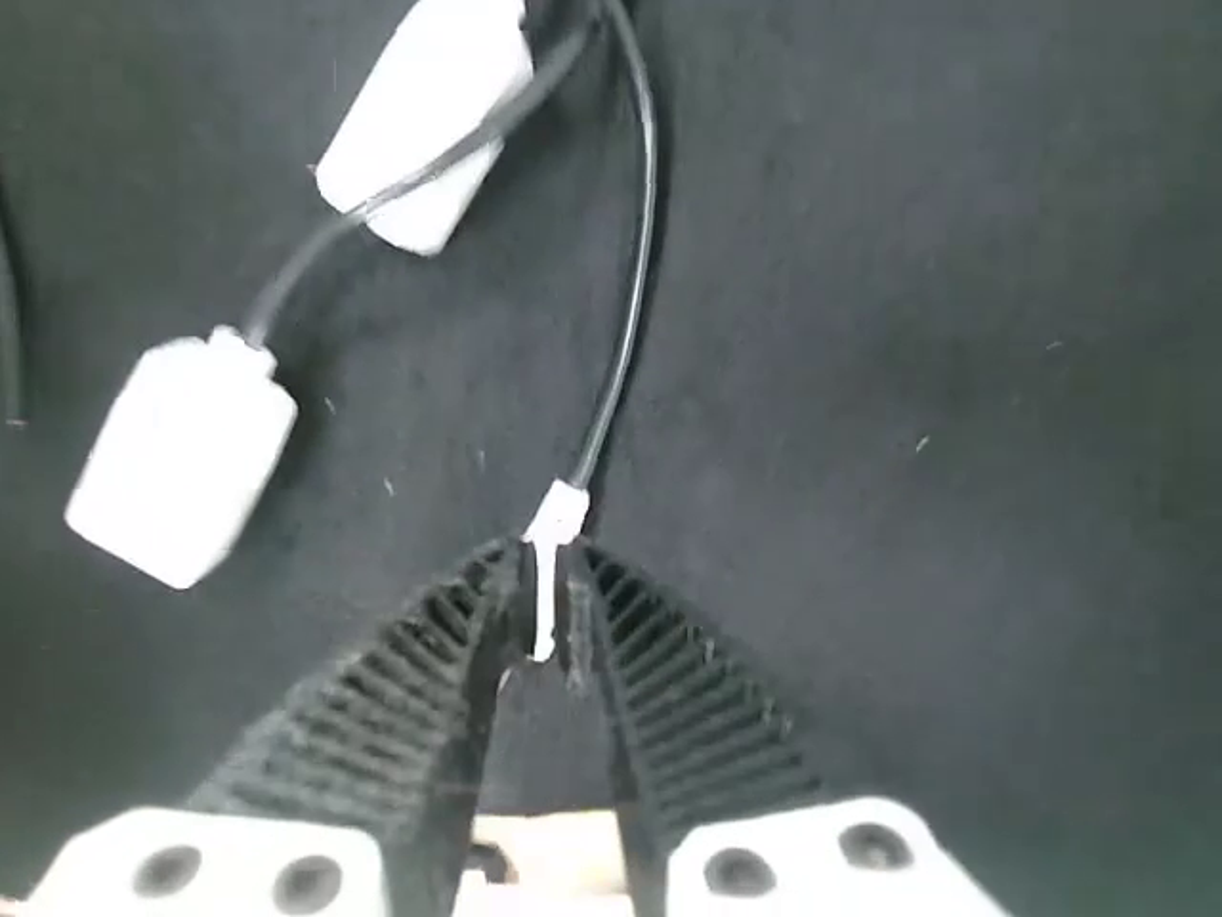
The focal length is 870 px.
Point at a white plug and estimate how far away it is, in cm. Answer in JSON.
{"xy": [188, 447], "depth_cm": 18.6}
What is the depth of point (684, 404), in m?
0.201
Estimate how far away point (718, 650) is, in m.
0.102
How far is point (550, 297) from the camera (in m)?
0.198
